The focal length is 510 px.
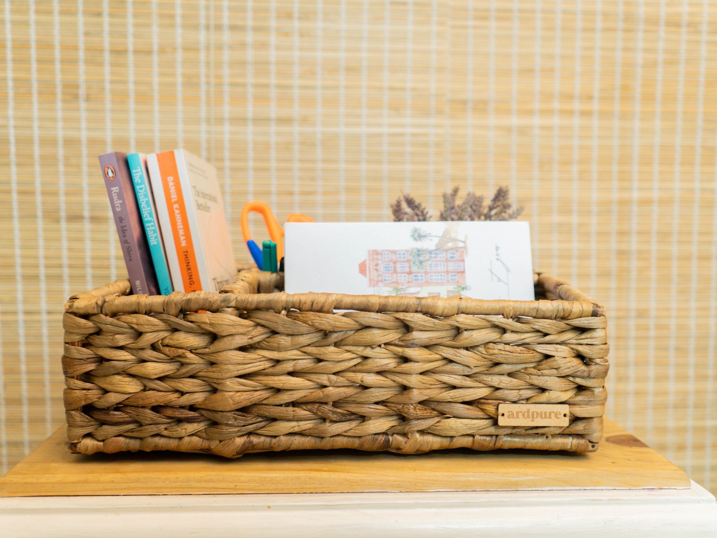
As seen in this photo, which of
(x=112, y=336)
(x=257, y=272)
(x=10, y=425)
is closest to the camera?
(x=112, y=336)

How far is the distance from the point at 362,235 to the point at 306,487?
0.27 m

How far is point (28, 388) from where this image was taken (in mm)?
942

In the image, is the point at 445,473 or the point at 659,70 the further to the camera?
the point at 659,70

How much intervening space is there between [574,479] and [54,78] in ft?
3.38

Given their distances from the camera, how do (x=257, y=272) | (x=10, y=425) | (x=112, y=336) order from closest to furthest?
(x=112, y=336), (x=257, y=272), (x=10, y=425)

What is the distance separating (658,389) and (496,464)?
0.71 m

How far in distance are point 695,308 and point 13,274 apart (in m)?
1.32

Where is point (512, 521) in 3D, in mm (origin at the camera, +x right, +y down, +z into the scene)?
(136, 223, 456)

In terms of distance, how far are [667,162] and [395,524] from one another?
3.00 feet

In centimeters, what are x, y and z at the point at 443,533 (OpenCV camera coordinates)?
(7, 23, 45)

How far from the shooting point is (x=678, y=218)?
102 cm

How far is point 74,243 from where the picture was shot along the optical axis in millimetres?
945

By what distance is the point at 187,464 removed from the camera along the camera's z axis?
19.3 inches

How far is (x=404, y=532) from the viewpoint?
0.45 meters

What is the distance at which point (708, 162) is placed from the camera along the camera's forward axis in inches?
40.2

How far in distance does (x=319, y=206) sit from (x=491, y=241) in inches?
18.1

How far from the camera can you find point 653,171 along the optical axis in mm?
1015

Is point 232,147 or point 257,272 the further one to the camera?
point 232,147

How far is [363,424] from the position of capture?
485mm

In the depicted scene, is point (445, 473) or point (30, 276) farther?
point (30, 276)

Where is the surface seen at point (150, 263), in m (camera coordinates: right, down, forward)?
(-0.26, -0.01, 0.63)

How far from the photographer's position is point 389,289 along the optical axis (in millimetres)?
570
